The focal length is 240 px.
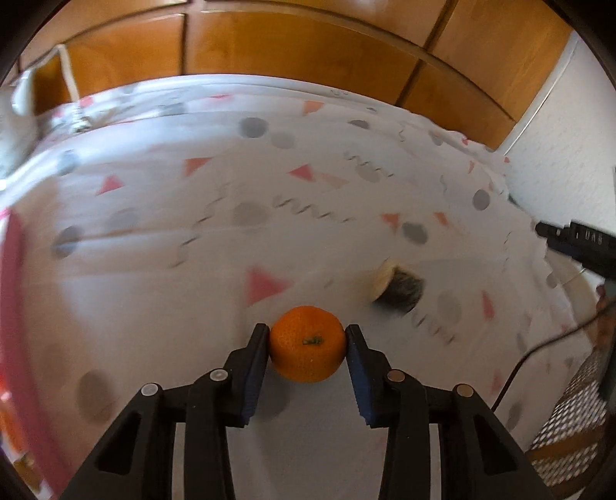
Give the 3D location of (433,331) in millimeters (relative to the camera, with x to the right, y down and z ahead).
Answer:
(99, 50, 161)

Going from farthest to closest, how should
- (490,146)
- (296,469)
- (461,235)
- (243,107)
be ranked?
1. (490,146)
2. (461,235)
3. (243,107)
4. (296,469)

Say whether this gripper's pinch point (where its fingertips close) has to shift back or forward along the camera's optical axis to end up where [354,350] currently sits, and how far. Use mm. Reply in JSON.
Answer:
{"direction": "back", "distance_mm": 33}

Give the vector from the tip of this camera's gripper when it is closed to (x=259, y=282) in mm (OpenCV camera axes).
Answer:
(-29, -26, 16)

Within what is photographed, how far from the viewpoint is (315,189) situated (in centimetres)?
20.5

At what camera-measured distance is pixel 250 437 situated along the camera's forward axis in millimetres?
98

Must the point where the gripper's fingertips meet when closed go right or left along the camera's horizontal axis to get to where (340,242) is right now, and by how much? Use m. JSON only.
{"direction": "right", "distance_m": 0.027}

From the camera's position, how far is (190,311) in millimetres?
124

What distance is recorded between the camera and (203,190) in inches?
6.79

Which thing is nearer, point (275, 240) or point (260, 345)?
point (260, 345)

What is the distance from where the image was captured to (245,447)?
94 millimetres

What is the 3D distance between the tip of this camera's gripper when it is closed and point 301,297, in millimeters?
25

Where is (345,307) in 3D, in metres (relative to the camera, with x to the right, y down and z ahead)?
(0.026, 0.026, 0.153)

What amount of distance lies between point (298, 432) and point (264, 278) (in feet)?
0.313

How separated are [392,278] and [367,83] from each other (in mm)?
375

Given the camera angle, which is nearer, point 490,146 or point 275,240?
point 275,240

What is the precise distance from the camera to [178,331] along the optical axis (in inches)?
4.60

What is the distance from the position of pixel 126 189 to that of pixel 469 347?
32.4 centimetres

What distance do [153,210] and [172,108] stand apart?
13.8 cm

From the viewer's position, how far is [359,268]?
0.566ft

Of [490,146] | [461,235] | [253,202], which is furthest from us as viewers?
[490,146]

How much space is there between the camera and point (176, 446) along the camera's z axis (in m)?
0.083

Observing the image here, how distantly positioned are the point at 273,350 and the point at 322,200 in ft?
0.454

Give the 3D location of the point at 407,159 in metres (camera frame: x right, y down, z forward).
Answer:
(0.134, -0.143, 0.268)

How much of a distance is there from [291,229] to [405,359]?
12.5 cm

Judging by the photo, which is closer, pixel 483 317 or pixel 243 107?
pixel 483 317

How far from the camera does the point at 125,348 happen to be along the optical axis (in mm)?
101
